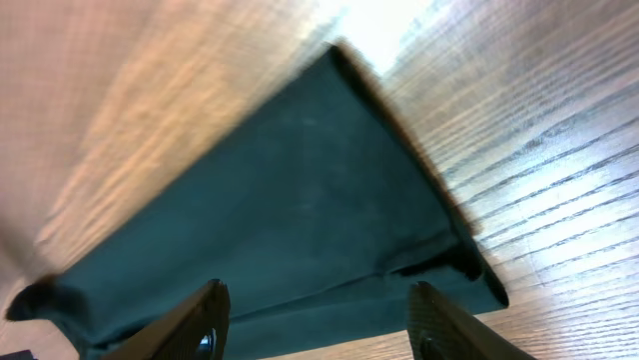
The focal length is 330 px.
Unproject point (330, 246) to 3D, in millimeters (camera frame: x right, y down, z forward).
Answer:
(9, 42, 203)

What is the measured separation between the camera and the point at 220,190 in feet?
0.714

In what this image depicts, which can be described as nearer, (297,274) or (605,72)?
(605,72)

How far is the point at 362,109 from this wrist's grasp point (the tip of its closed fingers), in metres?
0.084

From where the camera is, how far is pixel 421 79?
0.479 ft

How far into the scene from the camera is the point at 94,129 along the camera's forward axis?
0.817 feet

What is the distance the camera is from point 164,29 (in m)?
0.183

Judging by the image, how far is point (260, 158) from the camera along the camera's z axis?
7.37 inches

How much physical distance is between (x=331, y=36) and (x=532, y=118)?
0.313 feet

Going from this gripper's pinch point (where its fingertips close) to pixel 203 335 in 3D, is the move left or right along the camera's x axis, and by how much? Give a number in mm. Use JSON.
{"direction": "left", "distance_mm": 27}

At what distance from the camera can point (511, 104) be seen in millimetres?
138

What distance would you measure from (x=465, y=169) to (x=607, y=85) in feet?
0.199

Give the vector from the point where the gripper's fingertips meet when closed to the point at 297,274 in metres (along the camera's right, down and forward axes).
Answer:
(-0.014, 0.033, 0.135)

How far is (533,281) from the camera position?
174mm

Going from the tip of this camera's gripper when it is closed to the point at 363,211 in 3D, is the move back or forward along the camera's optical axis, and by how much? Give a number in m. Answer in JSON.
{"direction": "forward", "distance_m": 0.084}

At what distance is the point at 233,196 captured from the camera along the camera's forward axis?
0.214 metres

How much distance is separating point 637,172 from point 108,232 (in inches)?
15.36

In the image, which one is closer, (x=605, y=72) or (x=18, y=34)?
(x=605, y=72)

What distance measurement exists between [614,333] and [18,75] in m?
0.431

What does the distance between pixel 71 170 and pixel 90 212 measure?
4.7 cm

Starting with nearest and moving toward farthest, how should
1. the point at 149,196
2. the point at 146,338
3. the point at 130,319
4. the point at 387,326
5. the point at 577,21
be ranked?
the point at 146,338 < the point at 577,21 < the point at 387,326 < the point at 149,196 < the point at 130,319

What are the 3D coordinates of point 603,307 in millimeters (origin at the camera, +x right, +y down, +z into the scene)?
(149, 67, 167)

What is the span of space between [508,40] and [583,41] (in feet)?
0.081

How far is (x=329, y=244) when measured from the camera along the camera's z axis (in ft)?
0.662

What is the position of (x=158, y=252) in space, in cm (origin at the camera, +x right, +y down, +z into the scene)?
(-14.2, 6.6, 28.8)

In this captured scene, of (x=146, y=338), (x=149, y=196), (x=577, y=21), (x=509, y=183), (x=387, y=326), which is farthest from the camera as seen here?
(x=149, y=196)
